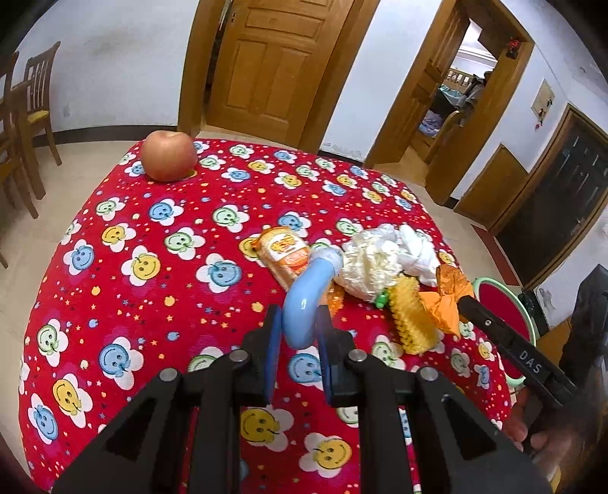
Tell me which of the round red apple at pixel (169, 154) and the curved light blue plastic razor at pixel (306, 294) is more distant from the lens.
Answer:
the round red apple
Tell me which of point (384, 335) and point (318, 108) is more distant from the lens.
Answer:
point (318, 108)
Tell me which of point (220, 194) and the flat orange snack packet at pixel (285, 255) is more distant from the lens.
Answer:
point (220, 194)
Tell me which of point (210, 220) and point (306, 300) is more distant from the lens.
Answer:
point (210, 220)
